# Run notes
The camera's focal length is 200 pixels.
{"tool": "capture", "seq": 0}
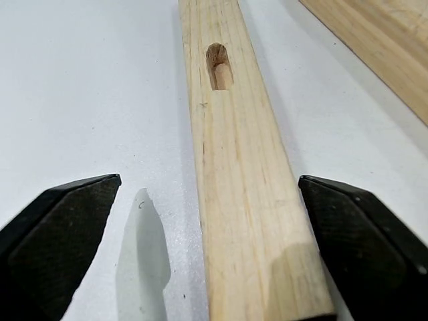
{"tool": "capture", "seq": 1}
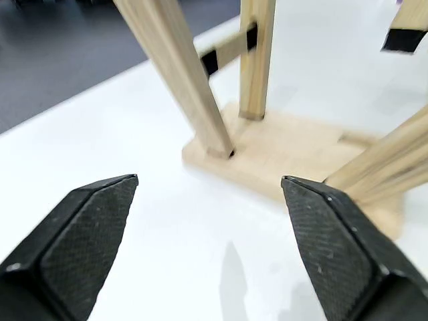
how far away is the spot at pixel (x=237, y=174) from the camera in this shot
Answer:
9.4 inches.
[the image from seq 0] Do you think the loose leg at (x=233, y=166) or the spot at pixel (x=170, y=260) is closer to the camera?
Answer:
The loose leg at (x=233, y=166).
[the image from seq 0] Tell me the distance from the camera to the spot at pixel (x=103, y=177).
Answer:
3.4 inches.
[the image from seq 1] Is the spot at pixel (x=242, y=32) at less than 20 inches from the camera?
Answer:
Yes.
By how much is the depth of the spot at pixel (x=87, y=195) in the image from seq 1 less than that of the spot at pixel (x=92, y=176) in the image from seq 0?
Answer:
2.2 inches.
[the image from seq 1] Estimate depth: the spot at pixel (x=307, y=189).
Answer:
3.0 inches.
